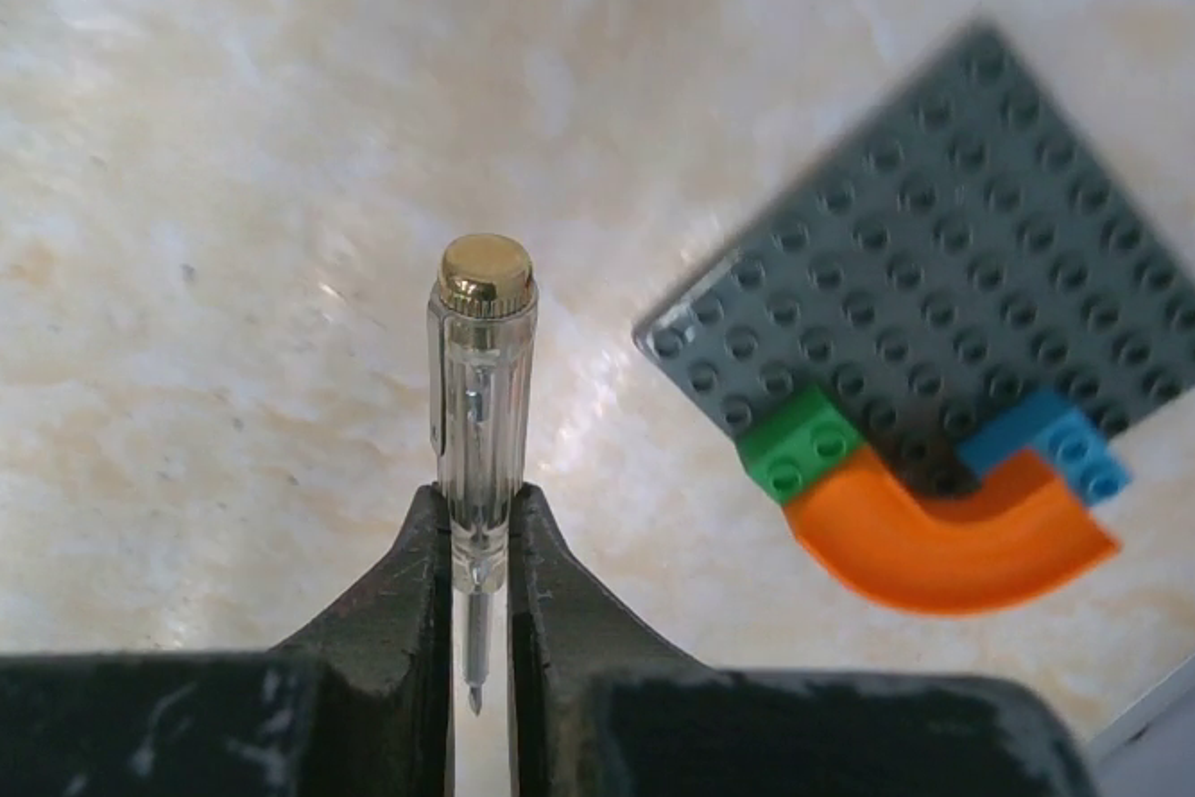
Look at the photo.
Where in the image can you see the grey studded baseplate? If something is missing from the image, reply absent.

x=952, y=285

Find the orange arch and give the pixel. If something is missing from the image, reply absent.

x=943, y=536

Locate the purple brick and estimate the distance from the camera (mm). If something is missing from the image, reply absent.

absent

Locate the green brick and estimate the distance from the camera (mm). If something is missing from the image, reply absent.

x=803, y=443, 224mm

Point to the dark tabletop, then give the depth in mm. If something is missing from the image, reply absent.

absent

